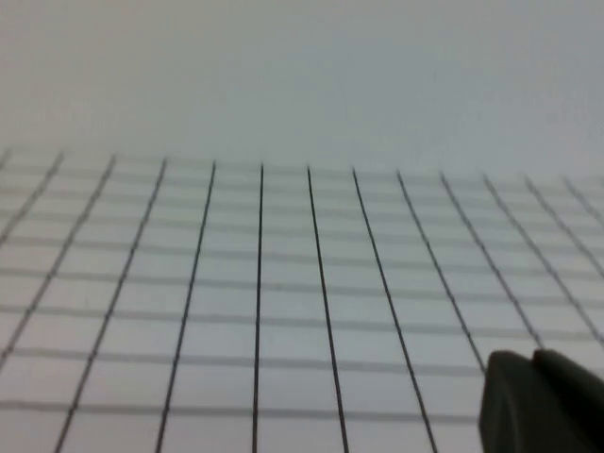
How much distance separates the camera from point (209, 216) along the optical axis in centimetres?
53.4

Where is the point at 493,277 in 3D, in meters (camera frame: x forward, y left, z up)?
(0.516, -0.173, -0.035)

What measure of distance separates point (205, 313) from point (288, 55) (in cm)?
29.1

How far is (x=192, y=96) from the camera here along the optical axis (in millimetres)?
586

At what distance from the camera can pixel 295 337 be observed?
0.409m

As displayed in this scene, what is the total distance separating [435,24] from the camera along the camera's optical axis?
571 millimetres

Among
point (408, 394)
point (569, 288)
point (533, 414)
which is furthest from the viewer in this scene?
point (569, 288)

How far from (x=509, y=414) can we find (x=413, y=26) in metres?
0.534

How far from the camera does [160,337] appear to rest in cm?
39.1

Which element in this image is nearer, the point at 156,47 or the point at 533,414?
the point at 533,414

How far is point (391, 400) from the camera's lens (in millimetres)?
372

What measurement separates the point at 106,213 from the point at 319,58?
25.8 centimetres

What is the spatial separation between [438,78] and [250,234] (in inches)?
10.35

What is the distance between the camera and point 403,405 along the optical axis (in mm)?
370

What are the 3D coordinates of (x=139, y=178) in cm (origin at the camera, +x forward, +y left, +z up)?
(57.6, 16.2, 6.0)

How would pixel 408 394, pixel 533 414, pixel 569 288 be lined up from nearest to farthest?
pixel 533 414 < pixel 408 394 < pixel 569 288

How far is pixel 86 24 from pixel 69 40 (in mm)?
23

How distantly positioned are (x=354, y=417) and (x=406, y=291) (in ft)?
0.496

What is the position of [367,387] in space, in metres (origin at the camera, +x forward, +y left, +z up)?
(0.378, -0.044, -0.098)

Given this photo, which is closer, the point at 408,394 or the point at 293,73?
the point at 408,394

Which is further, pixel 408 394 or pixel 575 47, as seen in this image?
pixel 575 47

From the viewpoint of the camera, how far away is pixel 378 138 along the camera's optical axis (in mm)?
631

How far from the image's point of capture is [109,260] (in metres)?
0.457
